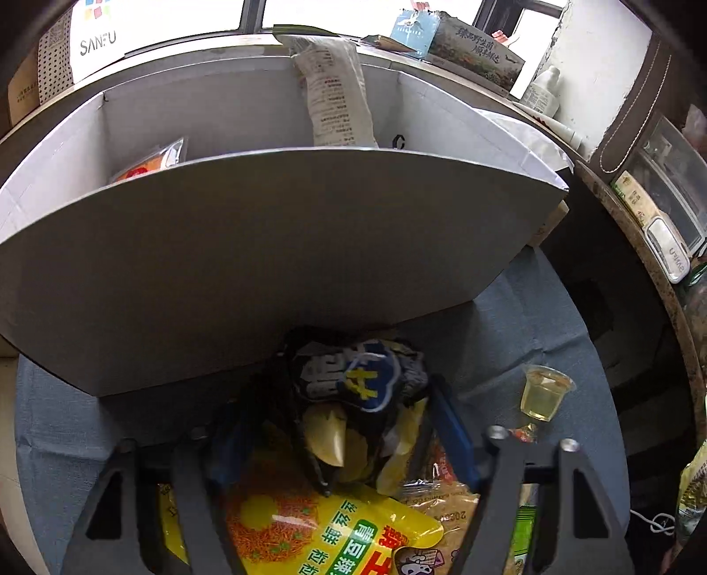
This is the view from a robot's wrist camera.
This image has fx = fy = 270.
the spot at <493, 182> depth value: 8.3 cm
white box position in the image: <265, 247>
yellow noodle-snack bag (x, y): <309, 521>
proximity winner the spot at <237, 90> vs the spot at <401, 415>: the spot at <401, 415>
